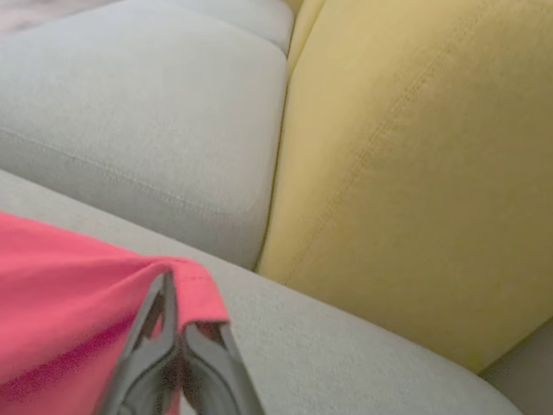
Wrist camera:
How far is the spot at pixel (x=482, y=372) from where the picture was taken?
593 mm

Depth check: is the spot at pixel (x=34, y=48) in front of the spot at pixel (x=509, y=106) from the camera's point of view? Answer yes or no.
No

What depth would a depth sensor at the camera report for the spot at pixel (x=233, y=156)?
658 mm

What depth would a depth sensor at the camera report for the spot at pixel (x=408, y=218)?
471 mm

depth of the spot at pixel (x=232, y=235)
573 mm

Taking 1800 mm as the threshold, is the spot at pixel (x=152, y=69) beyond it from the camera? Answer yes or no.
No

